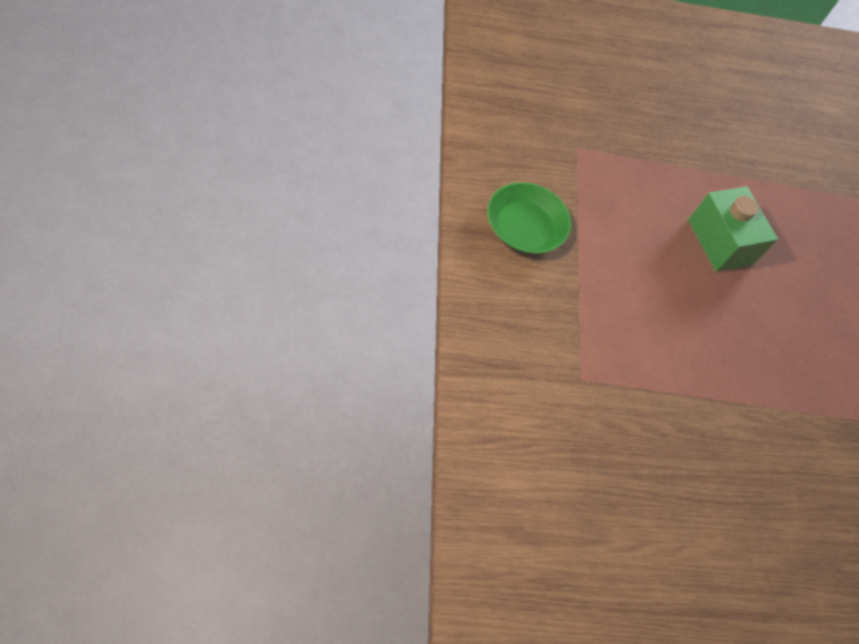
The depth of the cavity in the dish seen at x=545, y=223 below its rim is 1.8 cm.
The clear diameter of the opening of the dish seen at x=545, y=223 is 10.7 cm.
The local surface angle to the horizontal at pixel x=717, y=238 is 90 degrees.
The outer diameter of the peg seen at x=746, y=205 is 3.1 cm.
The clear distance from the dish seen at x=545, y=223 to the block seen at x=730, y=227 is 18.6 cm.
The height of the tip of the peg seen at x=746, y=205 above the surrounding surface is 1.5 cm.
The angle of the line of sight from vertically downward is 30 degrees.
